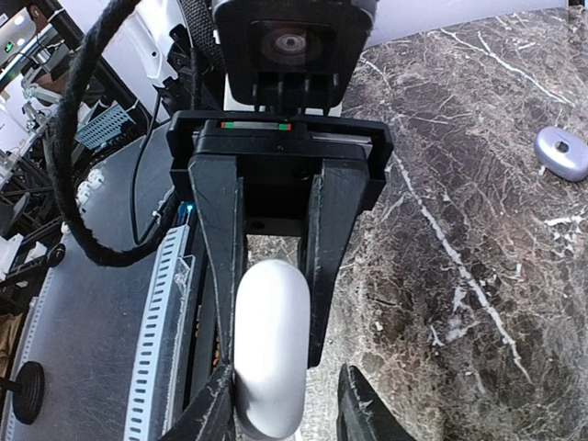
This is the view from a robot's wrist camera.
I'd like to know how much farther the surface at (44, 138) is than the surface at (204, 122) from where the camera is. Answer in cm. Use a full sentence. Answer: Subtracting the depth of the surface at (204, 122) from that of the surface at (44, 138) gives 252 centimetres.
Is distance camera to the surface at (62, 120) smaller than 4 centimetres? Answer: no
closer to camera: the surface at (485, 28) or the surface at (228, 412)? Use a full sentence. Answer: Looking at the surface at (485, 28) and the surface at (228, 412), what sits nearer the lens is the surface at (228, 412).
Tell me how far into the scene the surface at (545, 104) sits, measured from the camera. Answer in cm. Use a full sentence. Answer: The camera's distance to the surface at (545, 104) comes out to 26 centimetres.
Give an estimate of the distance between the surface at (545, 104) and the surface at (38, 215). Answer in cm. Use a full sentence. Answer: A string stretched from the surface at (545, 104) to the surface at (38, 215) would measure 315 centimetres.
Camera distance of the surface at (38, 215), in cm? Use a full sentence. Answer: Measured from the camera, the surface at (38, 215) is 220 centimetres away.
